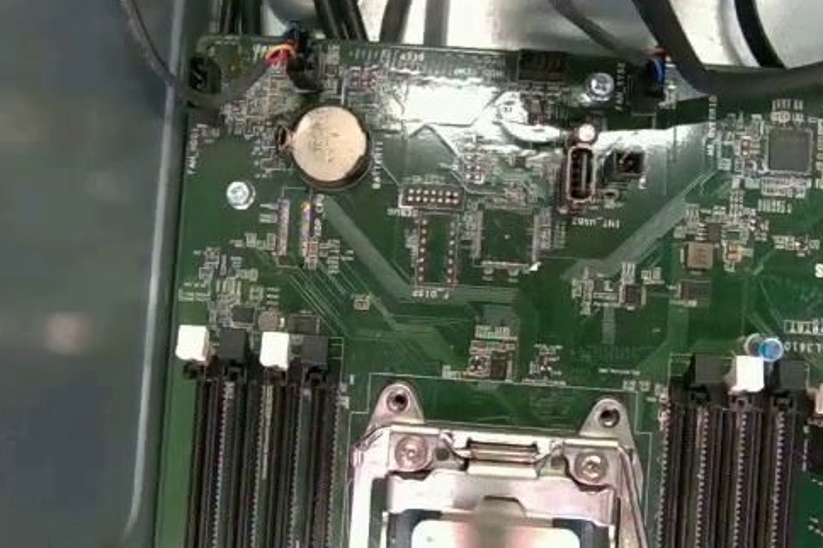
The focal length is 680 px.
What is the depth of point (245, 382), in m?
0.174
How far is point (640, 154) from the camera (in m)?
0.172
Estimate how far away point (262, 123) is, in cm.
18.3
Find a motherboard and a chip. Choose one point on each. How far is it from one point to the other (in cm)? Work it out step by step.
Motherboard: at (509, 303), depth: about 18.0 cm
Chip: at (788, 143), depth: about 18.0 cm
Offset across the image: about 8.7 cm
Depth offset = 18.0 - 18.0 = 0.0 cm
Distance = sqrt(offset across the image^2 + depth offset^2) = sqrt(8.7^2 + 0.0^2) = 8.7 cm
